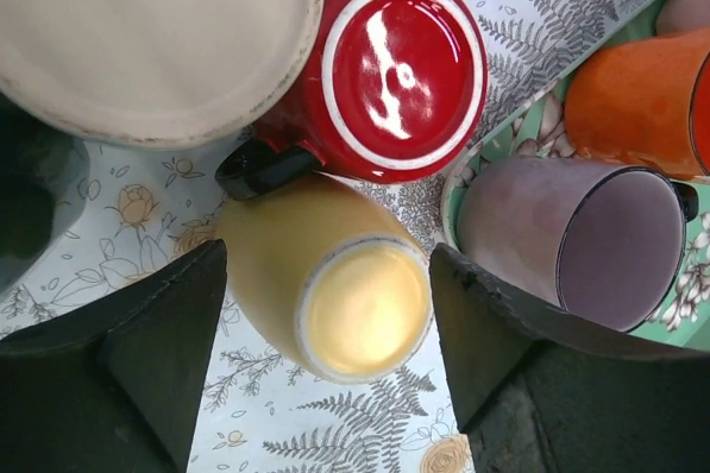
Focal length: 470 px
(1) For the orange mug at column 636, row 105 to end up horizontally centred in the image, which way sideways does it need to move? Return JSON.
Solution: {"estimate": "left"}
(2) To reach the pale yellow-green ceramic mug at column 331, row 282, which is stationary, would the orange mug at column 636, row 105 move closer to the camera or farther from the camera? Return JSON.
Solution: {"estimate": "closer"}
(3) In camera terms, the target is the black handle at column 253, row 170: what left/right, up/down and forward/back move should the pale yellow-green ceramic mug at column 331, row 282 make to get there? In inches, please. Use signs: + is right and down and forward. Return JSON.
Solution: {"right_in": -1.2, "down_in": -1.5, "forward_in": 1.4}
